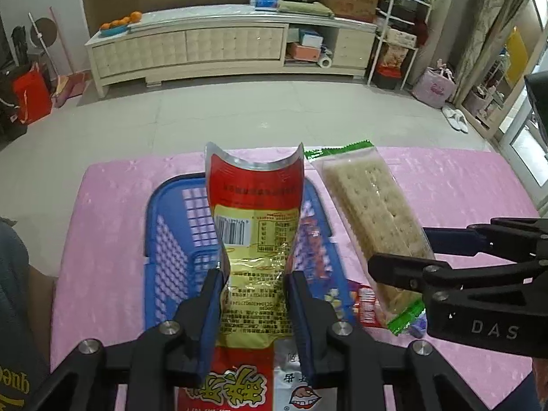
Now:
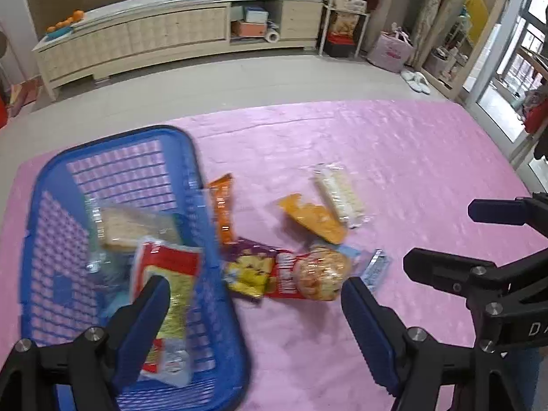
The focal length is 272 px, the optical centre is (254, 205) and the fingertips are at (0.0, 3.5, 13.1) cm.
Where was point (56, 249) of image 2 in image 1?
[166, 273]
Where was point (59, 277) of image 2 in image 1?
[169, 301]
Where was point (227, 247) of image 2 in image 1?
[323, 280]
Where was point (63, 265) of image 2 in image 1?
[171, 289]
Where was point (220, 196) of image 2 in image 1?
[312, 230]
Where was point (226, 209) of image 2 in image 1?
[319, 243]
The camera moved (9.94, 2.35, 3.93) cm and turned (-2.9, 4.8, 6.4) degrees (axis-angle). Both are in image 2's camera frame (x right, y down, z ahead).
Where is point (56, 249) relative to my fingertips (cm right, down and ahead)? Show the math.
Match in image 1: (166, 273)
Lens distortion: too large to triangulate
Depth by eye: about 22.4 cm
Right of the camera: about -20.6 cm
Down from the camera: about 4.5 cm
From the fingertips = (right, down, depth) - fingertips = (-20.6, 4.5, 22.4) - (0.0, 3.5, 13.1) = (-20.6, 1.0, 9.3) cm
Is that point where the fingertips would close? no
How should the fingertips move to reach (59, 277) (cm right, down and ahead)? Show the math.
Match in image 1: (169, 301)
Lens distortion: too large to triangulate
Depth by eye: about 21.7 cm
Right of the camera: about -19.9 cm
Down from the camera: about 7.3 cm
From the fingertips = (right, down, depth) - fingertips = (-19.9, 7.3, 21.7) - (0.0, 3.5, 13.1) = (-19.9, 3.8, 8.6) cm
Is that point where the fingertips would close? no
